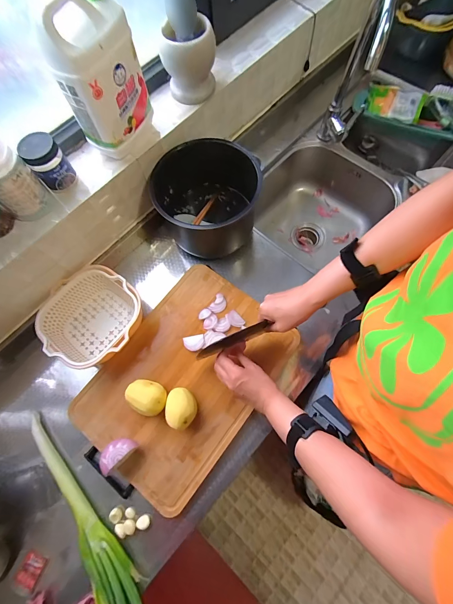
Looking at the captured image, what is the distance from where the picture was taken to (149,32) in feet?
1.889

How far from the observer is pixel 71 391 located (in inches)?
40.78

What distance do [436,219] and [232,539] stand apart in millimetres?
1332

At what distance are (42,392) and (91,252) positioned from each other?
23.17 inches

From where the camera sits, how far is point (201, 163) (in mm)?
702

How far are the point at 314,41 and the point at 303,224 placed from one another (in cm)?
51.2

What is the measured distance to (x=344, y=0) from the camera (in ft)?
2.649

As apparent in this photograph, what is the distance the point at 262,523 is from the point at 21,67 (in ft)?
5.240

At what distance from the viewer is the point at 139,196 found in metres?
0.672

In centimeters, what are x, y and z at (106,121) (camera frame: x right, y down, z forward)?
(-21.2, -32.0, 50.4)

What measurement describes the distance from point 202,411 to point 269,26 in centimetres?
93.8

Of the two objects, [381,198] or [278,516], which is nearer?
[381,198]

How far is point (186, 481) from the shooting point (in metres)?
0.552

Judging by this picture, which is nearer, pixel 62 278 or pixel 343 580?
pixel 62 278

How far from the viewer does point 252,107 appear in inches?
31.10

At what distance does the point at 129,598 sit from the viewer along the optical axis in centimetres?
48.8

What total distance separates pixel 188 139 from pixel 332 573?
153.9cm

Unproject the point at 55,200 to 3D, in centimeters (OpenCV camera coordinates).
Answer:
(-34.8, -20.6, 58.0)

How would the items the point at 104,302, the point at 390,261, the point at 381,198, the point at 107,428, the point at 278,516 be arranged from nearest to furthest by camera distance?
1. the point at 390,261
2. the point at 107,428
3. the point at 104,302
4. the point at 381,198
5. the point at 278,516

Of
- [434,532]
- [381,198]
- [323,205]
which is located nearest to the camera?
[434,532]

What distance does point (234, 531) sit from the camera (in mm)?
1154

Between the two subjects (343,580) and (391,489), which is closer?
(391,489)

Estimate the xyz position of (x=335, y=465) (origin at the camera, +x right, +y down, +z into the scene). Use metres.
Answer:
(0.136, 0.204, 0.356)
